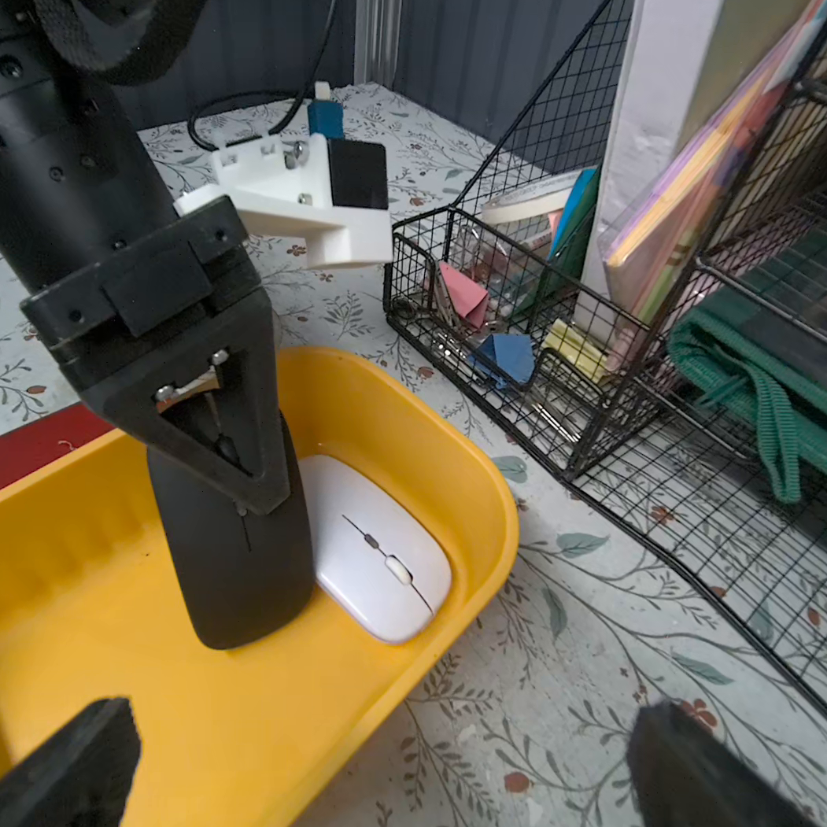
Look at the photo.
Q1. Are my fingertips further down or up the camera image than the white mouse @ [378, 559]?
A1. down

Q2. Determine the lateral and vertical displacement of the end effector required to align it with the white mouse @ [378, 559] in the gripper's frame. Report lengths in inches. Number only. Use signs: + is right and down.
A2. [-0.3, 3.0]

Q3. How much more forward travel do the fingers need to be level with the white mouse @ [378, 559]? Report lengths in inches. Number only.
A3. 5.3

